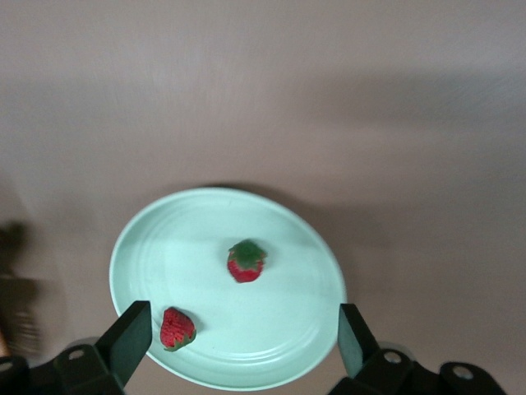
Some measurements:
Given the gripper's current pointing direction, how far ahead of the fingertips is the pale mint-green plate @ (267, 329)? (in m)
0.123 metres in the pointing direction.
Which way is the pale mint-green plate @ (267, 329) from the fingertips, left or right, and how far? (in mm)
That's 12 millimetres right.
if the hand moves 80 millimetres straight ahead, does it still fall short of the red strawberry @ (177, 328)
Yes.
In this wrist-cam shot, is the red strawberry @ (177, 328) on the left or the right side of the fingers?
The answer is left.
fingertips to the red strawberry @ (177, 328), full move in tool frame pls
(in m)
It's 0.068 metres left, 0.061 metres down and 0.113 metres forward in the gripper's frame.
